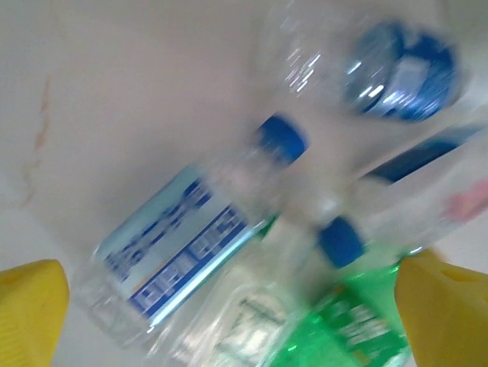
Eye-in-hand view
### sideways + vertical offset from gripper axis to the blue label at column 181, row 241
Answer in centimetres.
Move 2.6 centimetres to the left and 6.4 centimetres down.

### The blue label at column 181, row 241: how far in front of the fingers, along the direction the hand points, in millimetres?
That'd be 89 millimetres.

